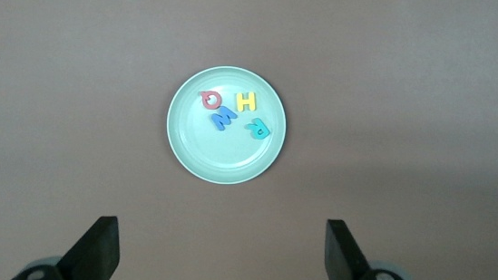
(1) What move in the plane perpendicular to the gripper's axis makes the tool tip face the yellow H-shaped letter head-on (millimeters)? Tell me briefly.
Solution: That's 2 millimeters to the right and 29 millimeters up.
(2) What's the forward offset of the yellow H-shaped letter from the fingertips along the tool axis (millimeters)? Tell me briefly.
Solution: 447 millimeters in the pointing direction.
